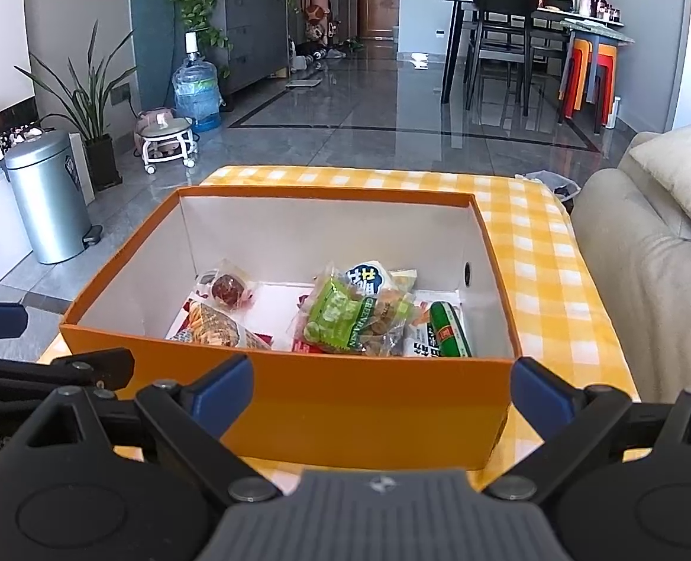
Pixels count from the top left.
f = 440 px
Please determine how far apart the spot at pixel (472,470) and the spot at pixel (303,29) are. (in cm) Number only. 500
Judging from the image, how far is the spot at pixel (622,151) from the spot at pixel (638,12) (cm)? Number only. 98
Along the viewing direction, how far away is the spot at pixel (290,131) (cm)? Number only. 227
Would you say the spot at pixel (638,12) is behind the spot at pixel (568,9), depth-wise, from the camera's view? Nope.
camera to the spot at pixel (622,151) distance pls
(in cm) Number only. 211
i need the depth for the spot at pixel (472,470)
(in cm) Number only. 28
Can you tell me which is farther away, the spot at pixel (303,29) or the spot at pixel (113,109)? spot at pixel (303,29)
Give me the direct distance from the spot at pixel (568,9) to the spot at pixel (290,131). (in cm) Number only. 249
